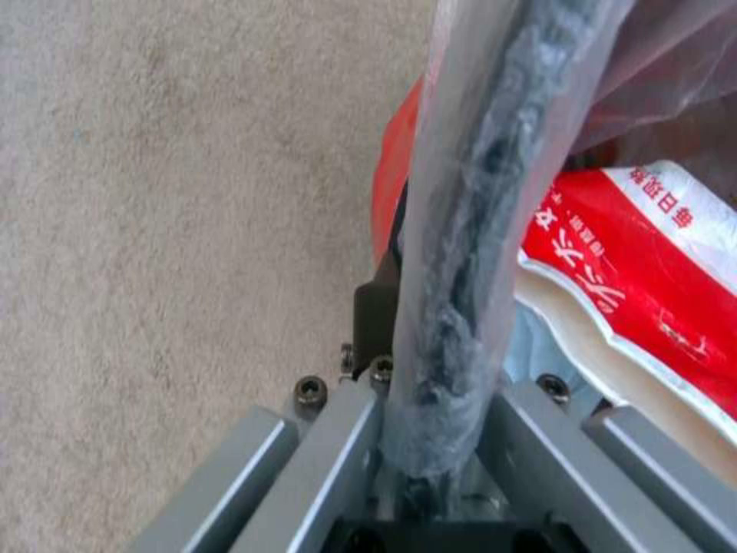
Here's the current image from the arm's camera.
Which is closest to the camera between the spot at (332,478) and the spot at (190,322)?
spot at (332,478)
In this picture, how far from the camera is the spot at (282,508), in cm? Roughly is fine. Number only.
6
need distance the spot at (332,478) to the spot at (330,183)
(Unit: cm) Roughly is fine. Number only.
30
